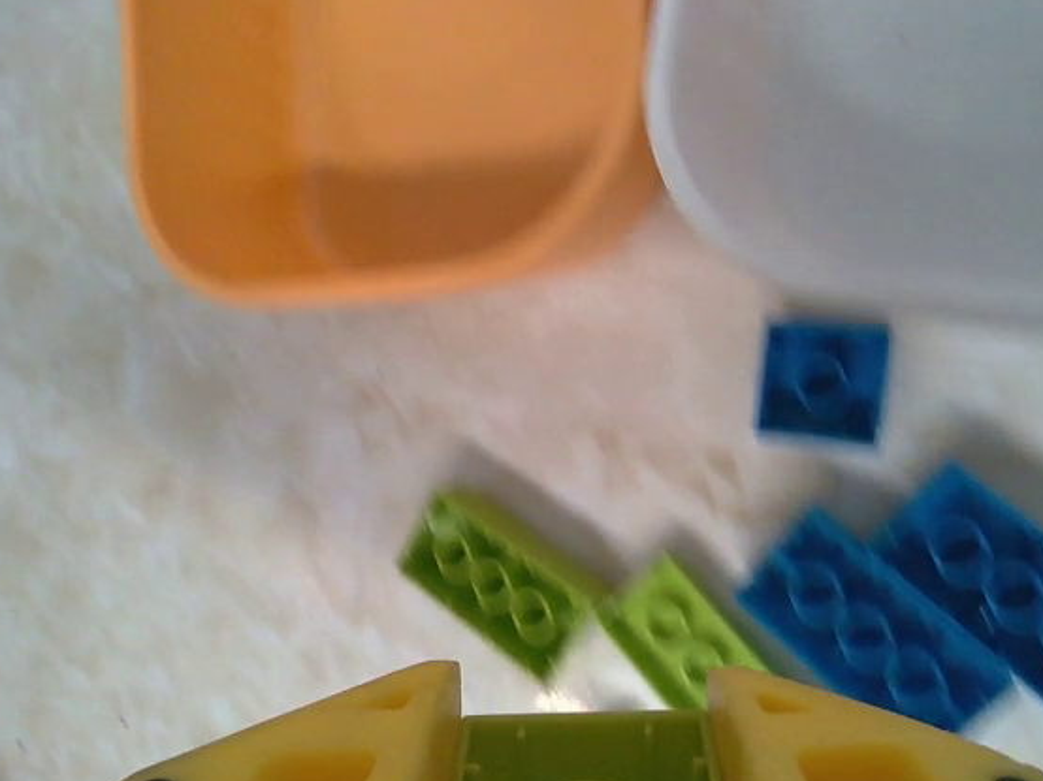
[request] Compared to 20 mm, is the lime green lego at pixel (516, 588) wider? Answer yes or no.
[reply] yes
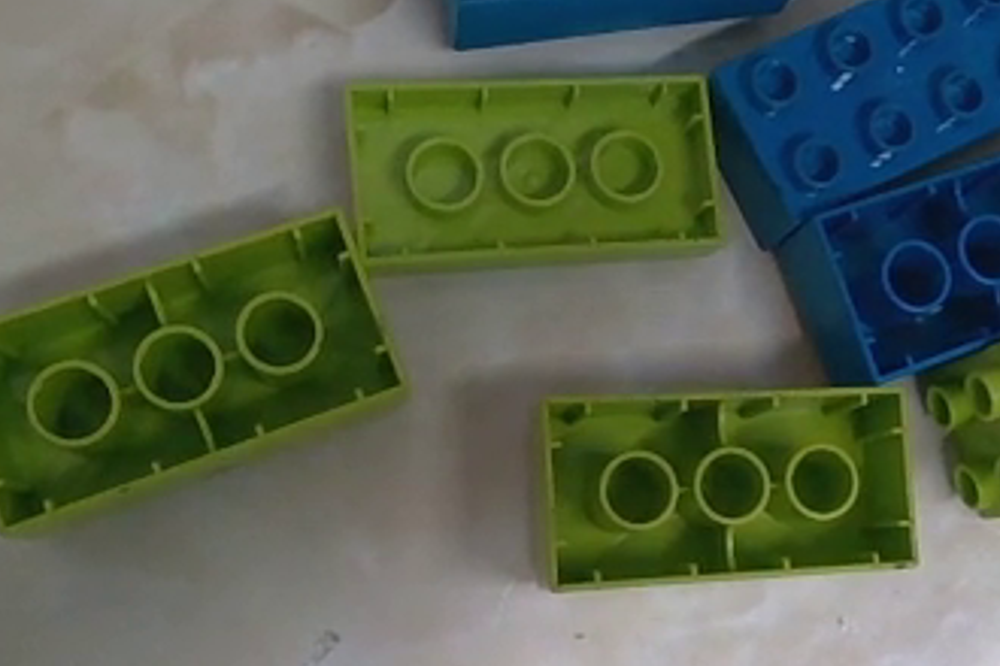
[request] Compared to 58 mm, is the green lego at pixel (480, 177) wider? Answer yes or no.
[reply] no
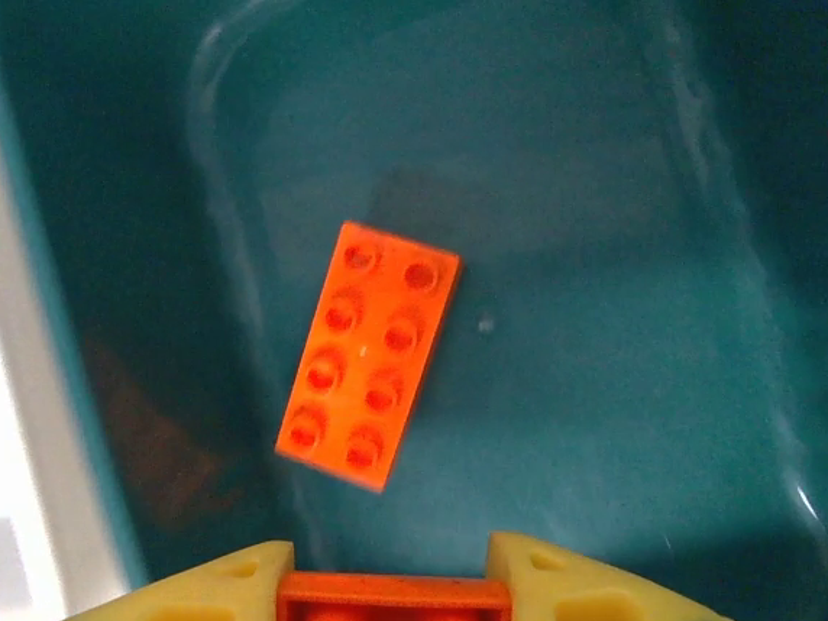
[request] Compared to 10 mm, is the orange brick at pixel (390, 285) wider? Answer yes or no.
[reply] yes
